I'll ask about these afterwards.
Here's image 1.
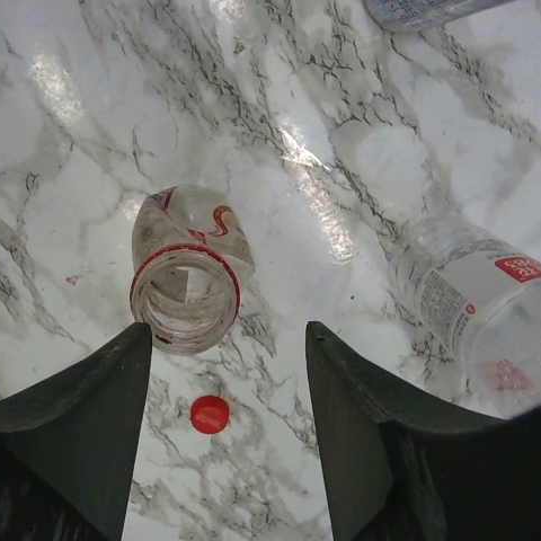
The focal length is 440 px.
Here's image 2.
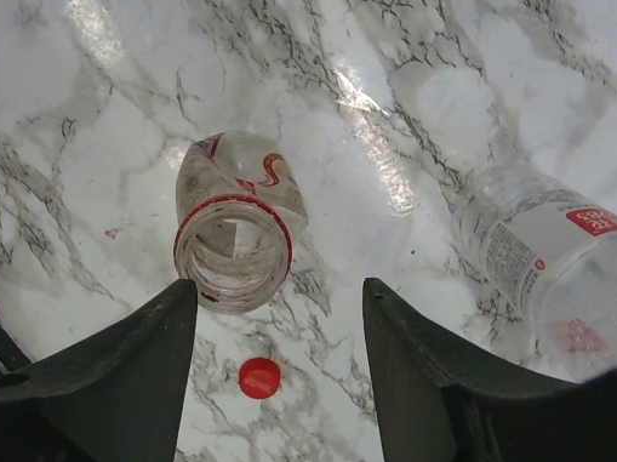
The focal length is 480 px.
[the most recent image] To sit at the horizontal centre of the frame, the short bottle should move left.
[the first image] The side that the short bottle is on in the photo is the right.
